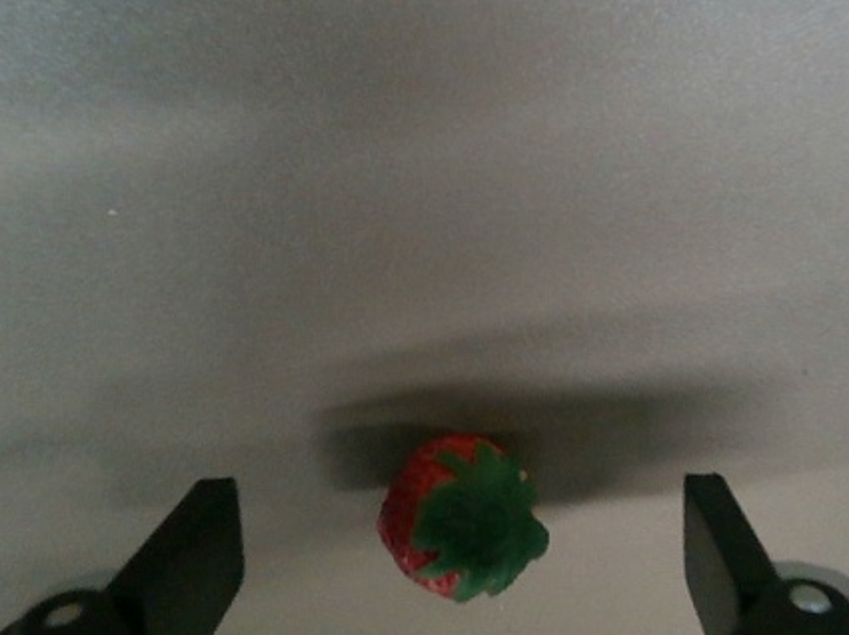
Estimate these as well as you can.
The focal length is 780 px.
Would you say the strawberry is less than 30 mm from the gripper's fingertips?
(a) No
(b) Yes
b
